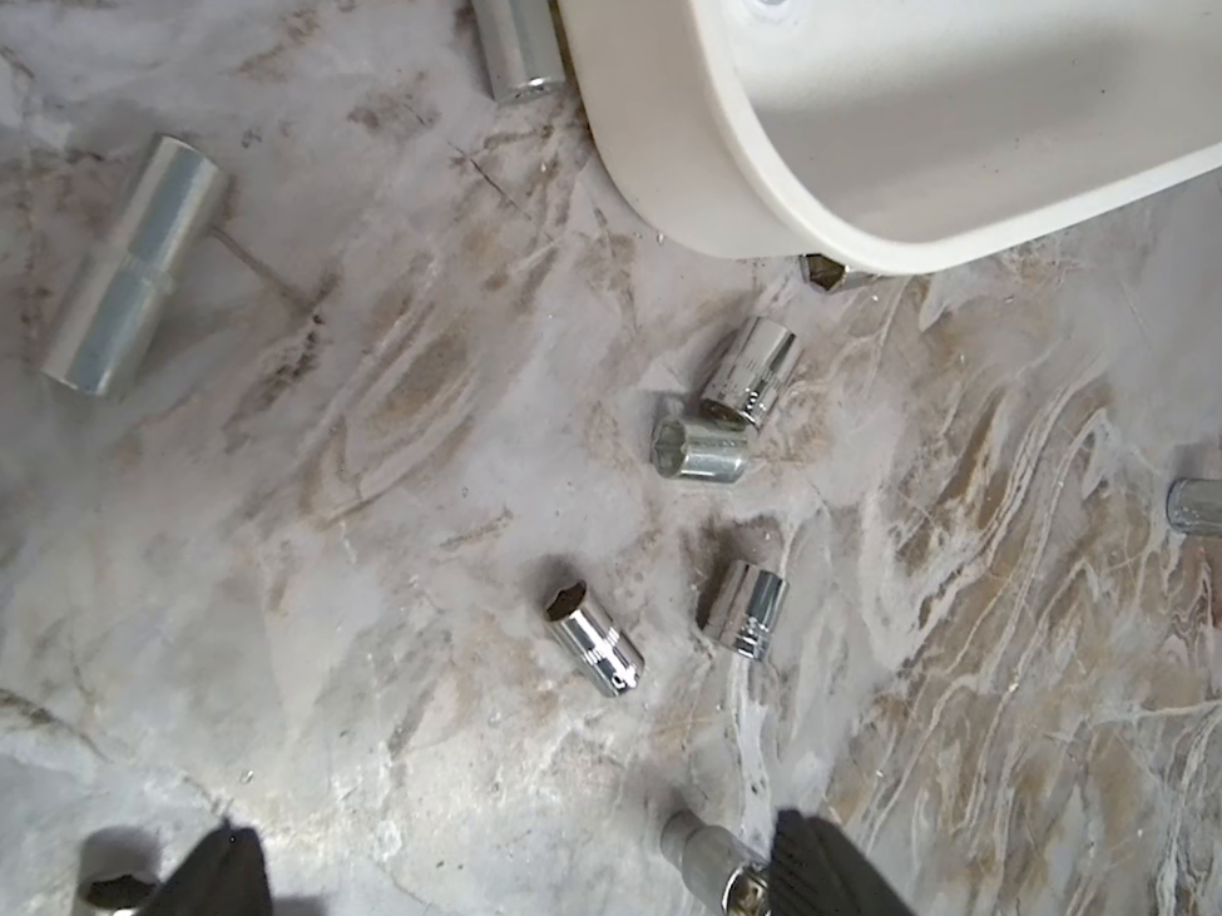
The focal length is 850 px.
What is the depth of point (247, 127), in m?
0.176
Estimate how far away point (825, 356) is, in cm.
24.2
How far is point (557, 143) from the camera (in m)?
0.206
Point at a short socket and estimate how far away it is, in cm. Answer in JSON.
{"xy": [582, 625], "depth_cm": 19.5}
